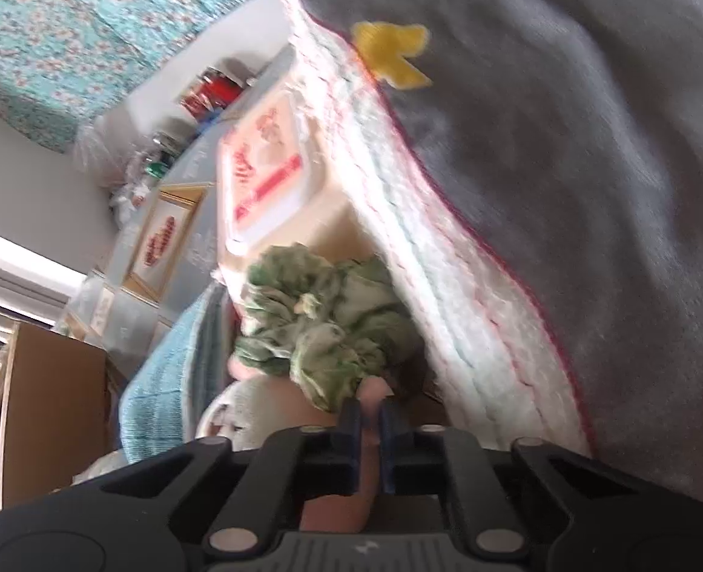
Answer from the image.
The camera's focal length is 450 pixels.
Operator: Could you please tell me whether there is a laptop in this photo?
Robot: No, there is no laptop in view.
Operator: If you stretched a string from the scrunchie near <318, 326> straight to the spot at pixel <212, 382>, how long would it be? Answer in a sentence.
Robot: Measured point to point, the scrunchie near <318, 326> and the spot at pixel <212, 382> are 13.5 cm apart.
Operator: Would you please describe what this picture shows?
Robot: A dark gripper points toward a ruffled green scrunchie among cluttered items, including a white-and-red package, a light blue cloth, a brown box and a dark grey fabric with a yellow shape and a white edge.
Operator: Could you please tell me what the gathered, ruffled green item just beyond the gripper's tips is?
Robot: It looks like a fabric scrunchie in green and pale tones.
